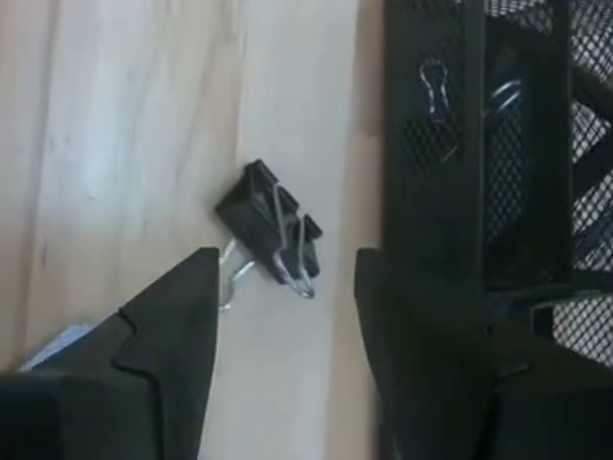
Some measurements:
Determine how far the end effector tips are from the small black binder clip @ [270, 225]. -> 3.6 cm
